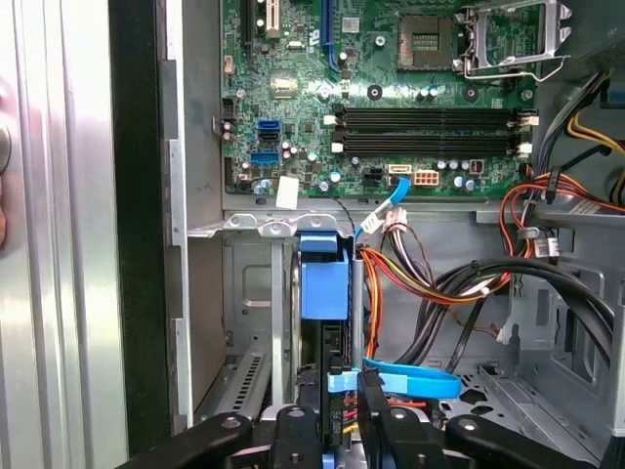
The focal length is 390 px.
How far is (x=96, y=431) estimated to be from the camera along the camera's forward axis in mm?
352

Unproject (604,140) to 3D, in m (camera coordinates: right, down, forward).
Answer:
(0.194, -0.066, 0.253)

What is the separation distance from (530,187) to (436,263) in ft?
0.302

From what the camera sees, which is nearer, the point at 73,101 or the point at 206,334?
the point at 206,334

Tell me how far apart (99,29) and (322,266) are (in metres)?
0.298

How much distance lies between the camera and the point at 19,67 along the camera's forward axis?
0.324 meters

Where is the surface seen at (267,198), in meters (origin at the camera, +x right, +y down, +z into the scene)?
(-0.037, -0.033, 0.316)

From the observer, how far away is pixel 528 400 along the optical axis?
288 millimetres

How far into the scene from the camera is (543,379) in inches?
11.36

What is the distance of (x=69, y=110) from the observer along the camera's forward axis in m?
0.326

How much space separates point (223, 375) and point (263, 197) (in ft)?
0.483

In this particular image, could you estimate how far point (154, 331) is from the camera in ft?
0.532

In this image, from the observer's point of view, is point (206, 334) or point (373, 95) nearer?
point (206, 334)

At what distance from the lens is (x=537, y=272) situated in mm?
242

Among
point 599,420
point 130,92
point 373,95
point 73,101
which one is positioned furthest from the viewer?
point 73,101

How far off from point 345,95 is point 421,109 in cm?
6.0

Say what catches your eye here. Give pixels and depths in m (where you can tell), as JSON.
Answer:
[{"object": "flat blue cable", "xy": [415, 380]}, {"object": "disk", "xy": [324, 282], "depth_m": 0.175}]

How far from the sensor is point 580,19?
25.8 centimetres
